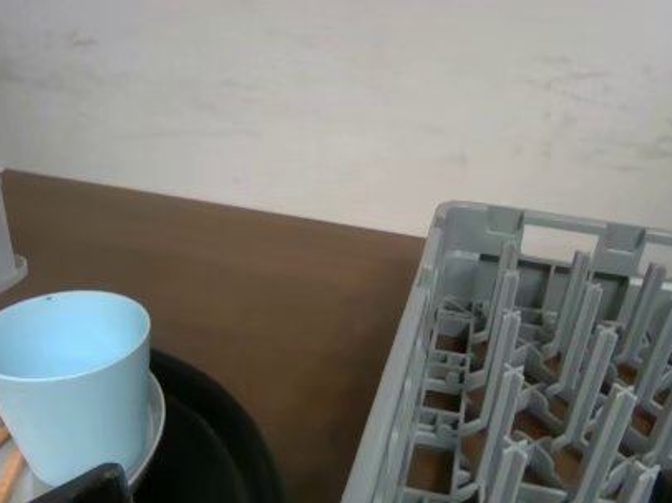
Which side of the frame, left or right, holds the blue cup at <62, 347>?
left

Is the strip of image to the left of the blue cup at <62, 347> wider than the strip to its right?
no

